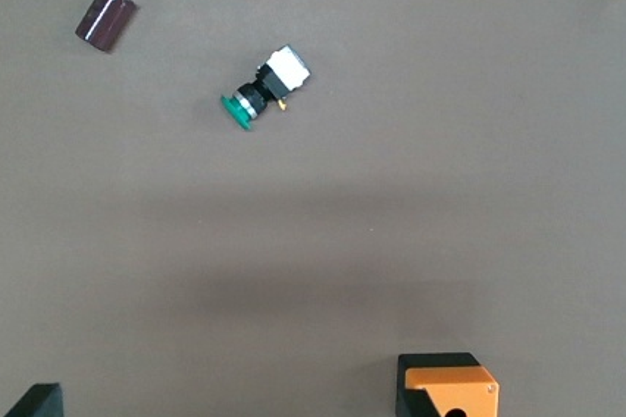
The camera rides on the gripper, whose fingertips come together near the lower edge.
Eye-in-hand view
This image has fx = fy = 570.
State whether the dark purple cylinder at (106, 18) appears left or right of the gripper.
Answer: Left
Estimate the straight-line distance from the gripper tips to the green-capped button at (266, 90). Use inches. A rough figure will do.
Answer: 15 inches
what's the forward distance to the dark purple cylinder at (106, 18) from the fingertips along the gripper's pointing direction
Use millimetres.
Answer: 346 millimetres
